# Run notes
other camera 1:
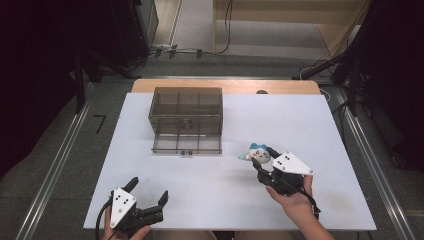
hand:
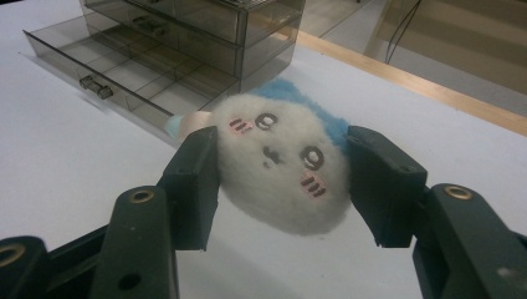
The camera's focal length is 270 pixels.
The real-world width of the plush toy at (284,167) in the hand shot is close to 5 cm.
